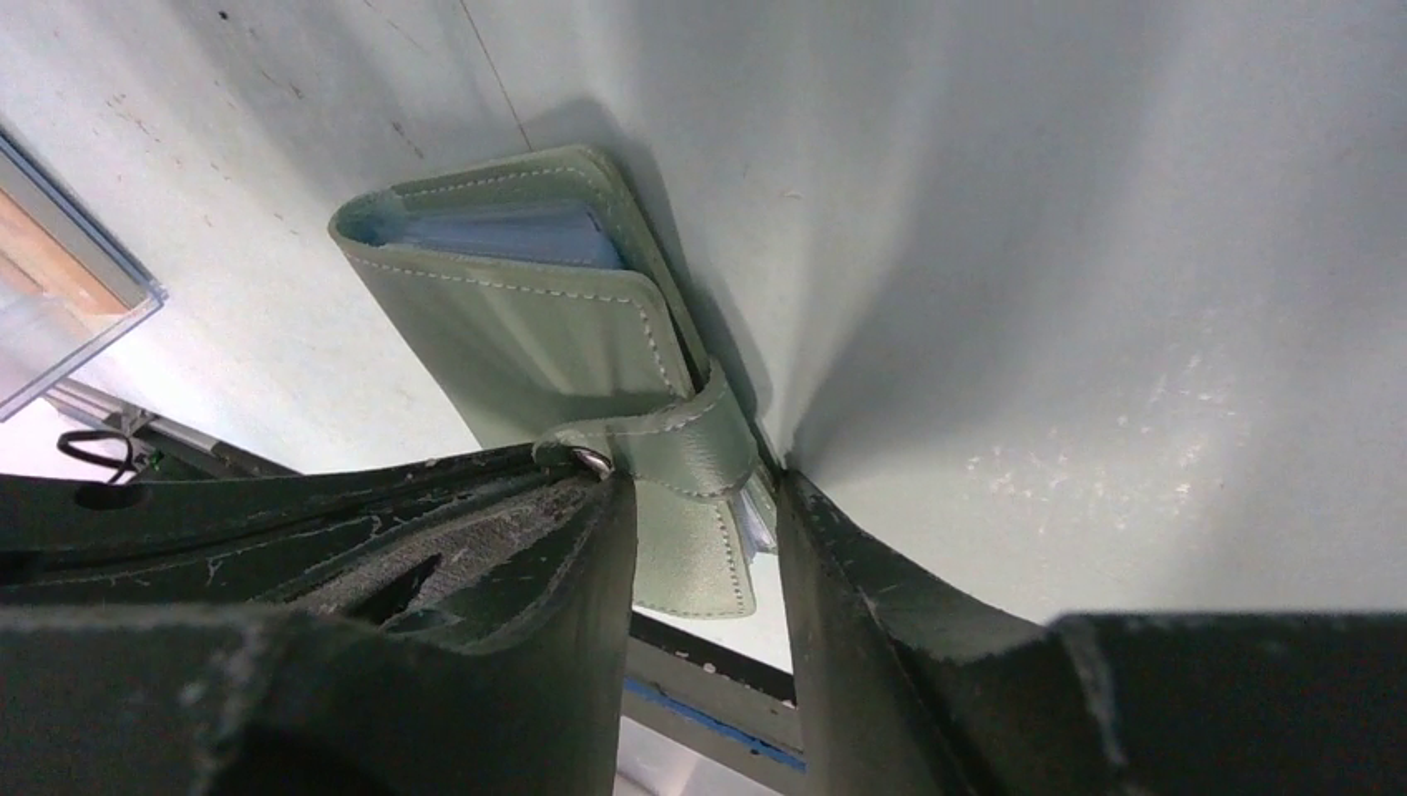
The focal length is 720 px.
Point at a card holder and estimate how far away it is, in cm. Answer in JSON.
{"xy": [555, 344], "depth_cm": 12.4}
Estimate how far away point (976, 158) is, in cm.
8.1
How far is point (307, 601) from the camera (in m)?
0.111
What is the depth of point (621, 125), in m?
0.102
